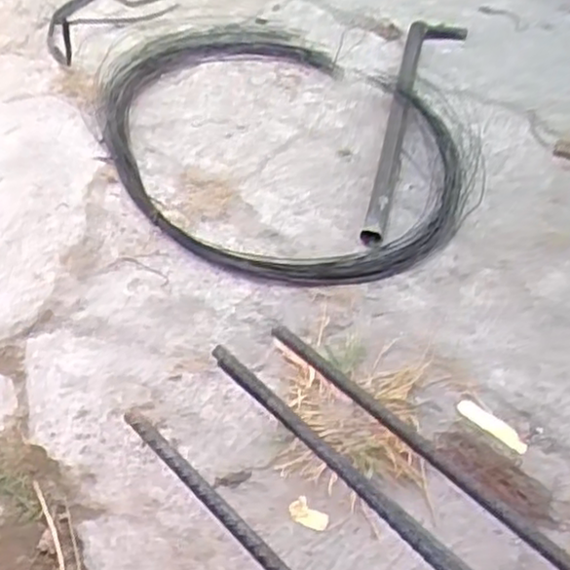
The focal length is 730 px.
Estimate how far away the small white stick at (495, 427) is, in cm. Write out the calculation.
Opposite edges: (458, 402), (527, 448)
Actual span ≈ 6.7 cm
Span in the image = √((527 − 458)² + (448 − 402)²) = 83 px
Depth = focal length × actual span / span in the image = 730 × 6.7 / 83 = 58.9 cm
